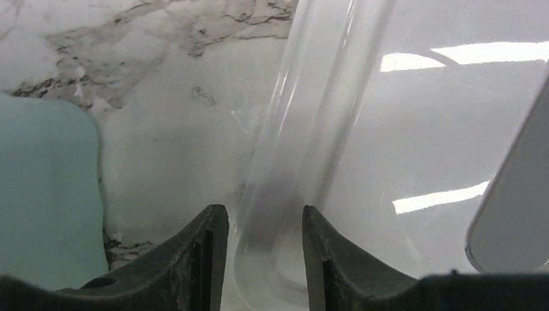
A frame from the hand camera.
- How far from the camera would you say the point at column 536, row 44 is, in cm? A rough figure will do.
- 12 cm.
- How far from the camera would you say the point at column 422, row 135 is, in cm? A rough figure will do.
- 13 cm.
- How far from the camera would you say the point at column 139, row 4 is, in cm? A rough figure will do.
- 16 cm.
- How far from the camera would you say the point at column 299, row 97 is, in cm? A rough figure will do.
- 15 cm.
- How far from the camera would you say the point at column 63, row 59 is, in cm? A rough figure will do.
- 17 cm.
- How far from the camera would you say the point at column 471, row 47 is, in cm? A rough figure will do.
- 13 cm.
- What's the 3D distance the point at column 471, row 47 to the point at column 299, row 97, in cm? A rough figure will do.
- I'd say 6 cm.
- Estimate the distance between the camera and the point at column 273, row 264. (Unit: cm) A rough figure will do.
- 17 cm, roughly.
